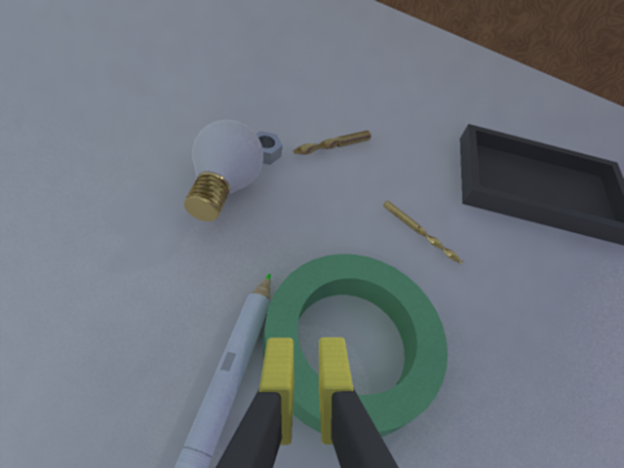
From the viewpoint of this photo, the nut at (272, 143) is 369 mm away.
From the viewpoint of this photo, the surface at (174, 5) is 496 mm away.
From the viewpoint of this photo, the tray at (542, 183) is 403 mm away.
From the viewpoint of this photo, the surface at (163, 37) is 453 mm away.
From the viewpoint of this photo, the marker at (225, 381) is 235 mm away.
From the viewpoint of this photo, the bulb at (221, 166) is 296 mm away.
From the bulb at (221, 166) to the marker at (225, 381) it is 146 mm.
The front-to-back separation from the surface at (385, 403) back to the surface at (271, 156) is 122 mm.
